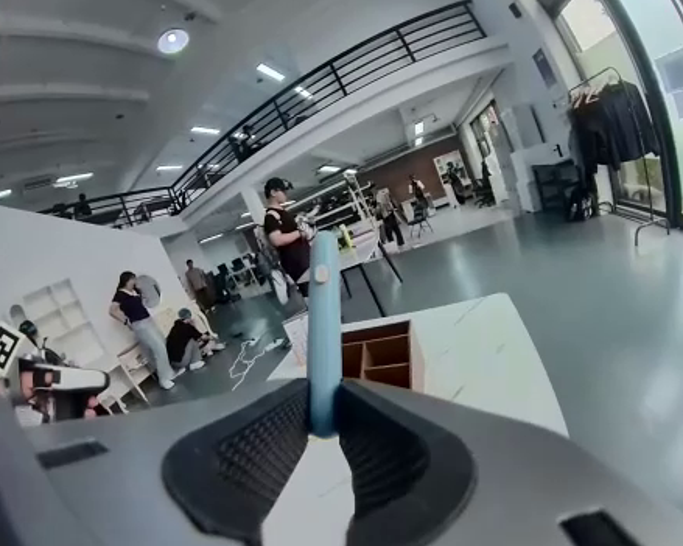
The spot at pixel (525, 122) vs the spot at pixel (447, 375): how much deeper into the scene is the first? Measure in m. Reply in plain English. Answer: Around 2.32 metres, I think.
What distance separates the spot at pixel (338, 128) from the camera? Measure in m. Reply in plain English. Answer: 3.59 metres from the camera.
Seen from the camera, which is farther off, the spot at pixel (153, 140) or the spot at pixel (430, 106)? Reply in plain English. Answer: The spot at pixel (153, 140) is more distant.
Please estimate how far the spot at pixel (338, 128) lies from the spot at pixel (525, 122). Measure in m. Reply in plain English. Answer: I'd say 3.01 metres.
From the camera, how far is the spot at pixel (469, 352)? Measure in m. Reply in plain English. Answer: Close to 0.47 metres.
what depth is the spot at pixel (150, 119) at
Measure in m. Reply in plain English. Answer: It's 4.33 metres away.
